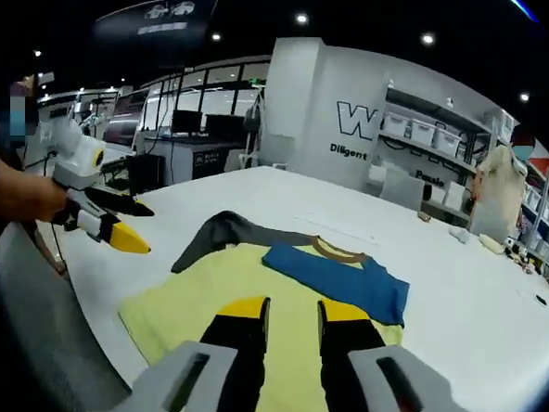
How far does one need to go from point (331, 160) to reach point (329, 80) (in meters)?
1.228

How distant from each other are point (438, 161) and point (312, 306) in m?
2.857

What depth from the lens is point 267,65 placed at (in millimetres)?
3052

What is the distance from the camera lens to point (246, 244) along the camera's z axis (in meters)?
0.396

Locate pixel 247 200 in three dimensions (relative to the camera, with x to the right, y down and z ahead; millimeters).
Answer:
(-91, -17, 646)

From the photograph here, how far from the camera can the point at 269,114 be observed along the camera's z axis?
253.7cm

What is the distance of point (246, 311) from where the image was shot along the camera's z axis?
86 millimetres

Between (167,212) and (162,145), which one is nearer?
(167,212)

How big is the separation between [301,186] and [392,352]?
35.94 inches

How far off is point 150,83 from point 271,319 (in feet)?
22.819

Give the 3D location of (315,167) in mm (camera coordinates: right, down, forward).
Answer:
(593, -560, 2759)

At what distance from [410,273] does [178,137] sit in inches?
114.87

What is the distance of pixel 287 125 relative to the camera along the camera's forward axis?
248.0cm

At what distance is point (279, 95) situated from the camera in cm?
241.5

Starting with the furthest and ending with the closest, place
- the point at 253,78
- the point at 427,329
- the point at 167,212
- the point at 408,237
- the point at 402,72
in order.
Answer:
1. the point at 253,78
2. the point at 402,72
3. the point at 408,237
4. the point at 167,212
5. the point at 427,329

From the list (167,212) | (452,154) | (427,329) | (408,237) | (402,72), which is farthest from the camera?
(402,72)

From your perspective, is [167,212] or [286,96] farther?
[286,96]

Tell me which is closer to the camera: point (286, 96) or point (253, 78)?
point (286, 96)

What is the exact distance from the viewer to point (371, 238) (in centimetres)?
51.9

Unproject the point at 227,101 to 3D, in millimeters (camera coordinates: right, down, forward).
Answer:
(-1000, -2160, 3577)

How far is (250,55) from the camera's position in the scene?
2.975 meters

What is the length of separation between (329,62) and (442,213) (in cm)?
267.7

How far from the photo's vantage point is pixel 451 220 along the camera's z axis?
6.074 feet
